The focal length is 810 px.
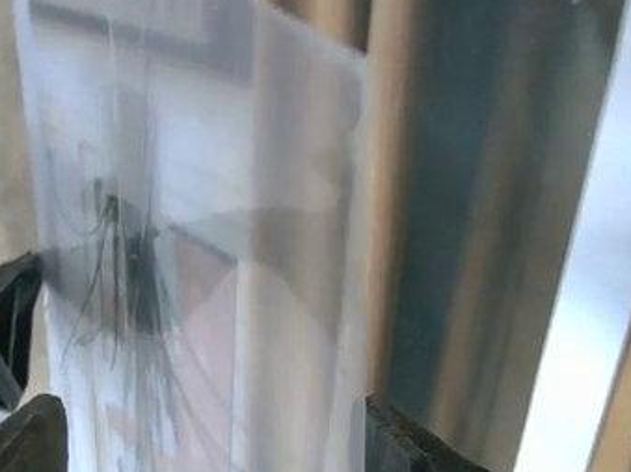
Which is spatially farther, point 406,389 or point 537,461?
point 406,389

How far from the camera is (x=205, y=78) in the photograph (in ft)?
0.861

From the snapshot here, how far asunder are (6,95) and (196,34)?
7.51 inches

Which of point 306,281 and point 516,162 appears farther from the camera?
point 306,281

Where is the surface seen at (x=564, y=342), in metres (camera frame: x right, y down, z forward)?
(0.053, 0.024, 0.181)

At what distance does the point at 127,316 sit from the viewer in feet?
1.135

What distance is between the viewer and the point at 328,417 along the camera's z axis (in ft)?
0.821

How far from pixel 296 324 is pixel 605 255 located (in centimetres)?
10.6

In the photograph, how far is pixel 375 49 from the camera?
0.205m

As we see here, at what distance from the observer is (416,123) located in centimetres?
20.0

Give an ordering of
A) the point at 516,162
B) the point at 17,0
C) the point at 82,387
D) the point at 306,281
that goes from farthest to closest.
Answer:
the point at 82,387 → the point at 17,0 → the point at 306,281 → the point at 516,162

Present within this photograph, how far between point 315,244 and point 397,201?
0.118 feet

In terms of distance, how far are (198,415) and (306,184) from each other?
12.5 centimetres

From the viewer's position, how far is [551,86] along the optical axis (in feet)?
0.565

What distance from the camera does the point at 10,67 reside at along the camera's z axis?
393mm

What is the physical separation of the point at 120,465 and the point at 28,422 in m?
0.291

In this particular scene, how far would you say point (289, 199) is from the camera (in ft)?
0.795

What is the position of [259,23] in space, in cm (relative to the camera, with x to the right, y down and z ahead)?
(-1.7, -6.0, 23.6)

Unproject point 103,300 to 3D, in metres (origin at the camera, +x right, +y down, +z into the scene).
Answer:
(-0.097, 0.029, 0.361)

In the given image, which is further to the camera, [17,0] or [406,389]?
[17,0]

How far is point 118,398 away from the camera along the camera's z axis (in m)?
0.374

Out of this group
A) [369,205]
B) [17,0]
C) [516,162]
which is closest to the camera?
[516,162]

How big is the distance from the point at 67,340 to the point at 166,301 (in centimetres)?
11.9
